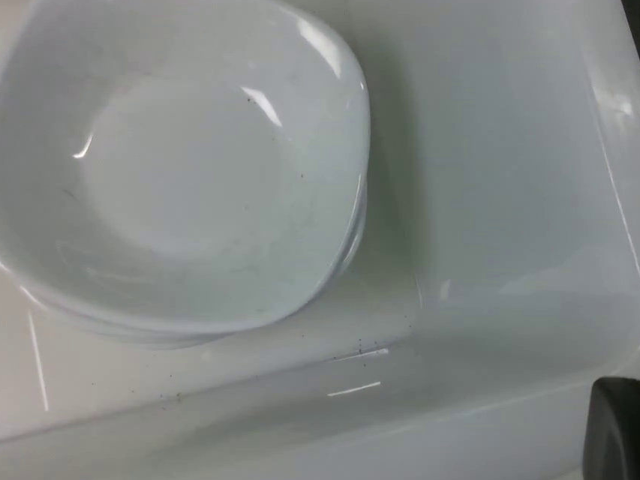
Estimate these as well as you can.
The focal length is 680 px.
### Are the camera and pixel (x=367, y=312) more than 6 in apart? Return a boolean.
True

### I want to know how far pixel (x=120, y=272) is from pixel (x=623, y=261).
6.2 in.

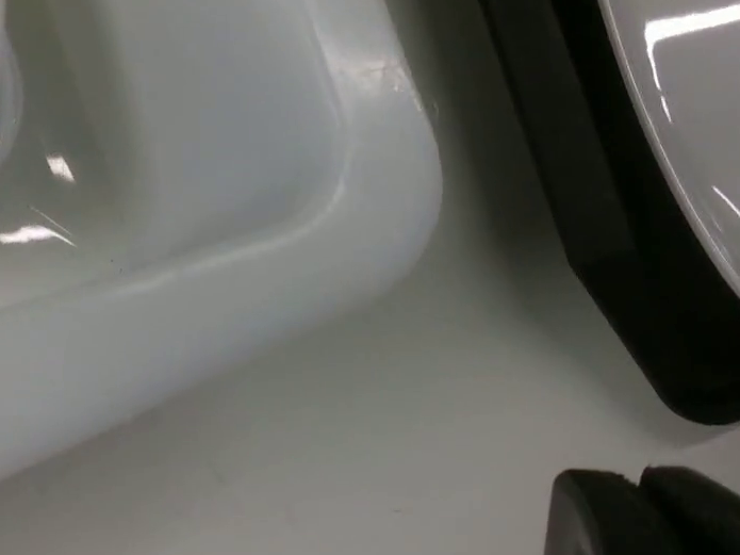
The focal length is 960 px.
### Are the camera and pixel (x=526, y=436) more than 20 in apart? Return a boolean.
False

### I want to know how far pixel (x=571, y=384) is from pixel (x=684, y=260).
2.3 in.

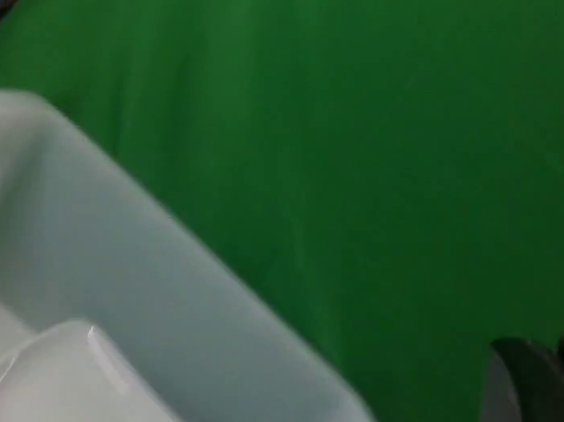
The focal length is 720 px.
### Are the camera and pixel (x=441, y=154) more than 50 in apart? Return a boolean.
False

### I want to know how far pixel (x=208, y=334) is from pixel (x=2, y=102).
9.9 in.

